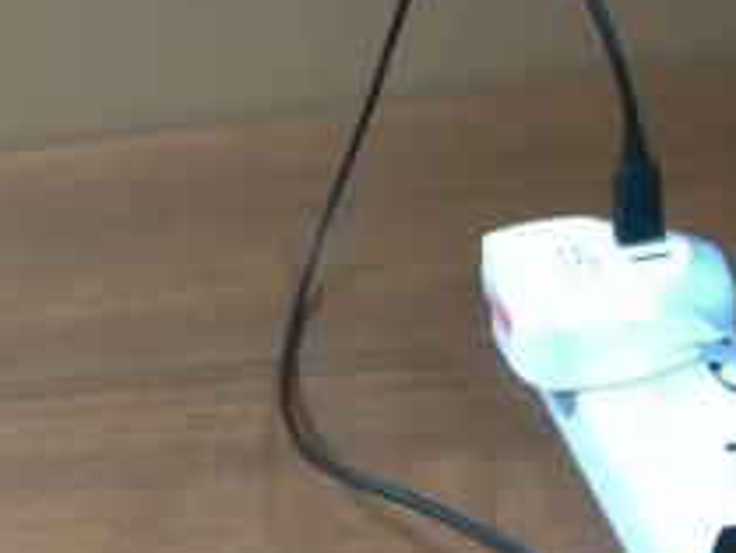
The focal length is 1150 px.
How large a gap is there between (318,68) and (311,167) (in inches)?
2.98

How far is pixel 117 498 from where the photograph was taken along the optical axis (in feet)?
1.232

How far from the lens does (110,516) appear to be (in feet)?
1.205

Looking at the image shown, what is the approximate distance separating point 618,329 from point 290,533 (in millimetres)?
115

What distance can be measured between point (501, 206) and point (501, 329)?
144 millimetres

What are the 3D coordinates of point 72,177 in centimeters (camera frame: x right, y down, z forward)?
(-15.4, -5.1, 57.7)

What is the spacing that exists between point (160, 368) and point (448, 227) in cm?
14.7

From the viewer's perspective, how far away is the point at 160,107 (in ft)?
2.019

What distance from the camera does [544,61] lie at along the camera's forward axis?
634mm

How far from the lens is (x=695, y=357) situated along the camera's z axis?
14.61 inches

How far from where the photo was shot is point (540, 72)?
2.091ft

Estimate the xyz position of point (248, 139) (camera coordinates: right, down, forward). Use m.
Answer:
(-0.064, -0.073, 0.602)

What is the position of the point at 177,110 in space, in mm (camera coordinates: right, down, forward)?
(-105, -91, 618)

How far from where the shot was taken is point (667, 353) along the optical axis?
365 mm

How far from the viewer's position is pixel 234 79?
2.011 feet

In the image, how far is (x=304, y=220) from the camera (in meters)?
0.524

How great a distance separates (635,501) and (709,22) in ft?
1.225
